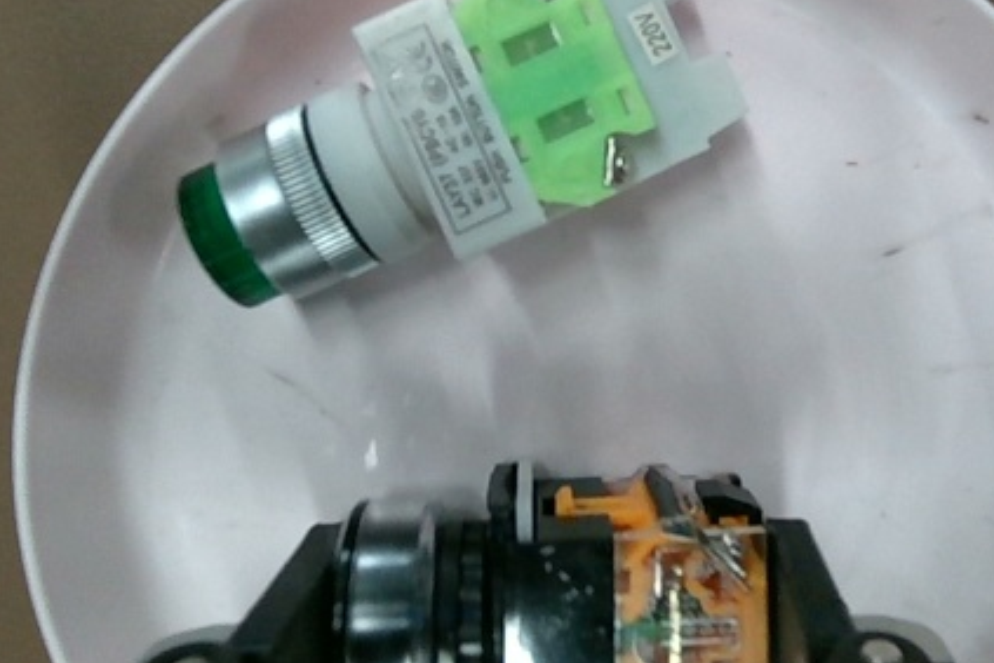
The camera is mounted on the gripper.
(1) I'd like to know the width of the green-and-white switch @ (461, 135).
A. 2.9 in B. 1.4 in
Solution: B.
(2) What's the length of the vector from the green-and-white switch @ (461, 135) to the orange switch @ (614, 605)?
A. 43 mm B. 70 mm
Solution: B.
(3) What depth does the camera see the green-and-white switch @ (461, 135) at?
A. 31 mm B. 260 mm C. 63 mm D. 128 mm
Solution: D.
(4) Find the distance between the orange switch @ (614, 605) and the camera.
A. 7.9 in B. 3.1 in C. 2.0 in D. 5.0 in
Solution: D.
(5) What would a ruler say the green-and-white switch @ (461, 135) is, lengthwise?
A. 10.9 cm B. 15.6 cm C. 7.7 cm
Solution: C.
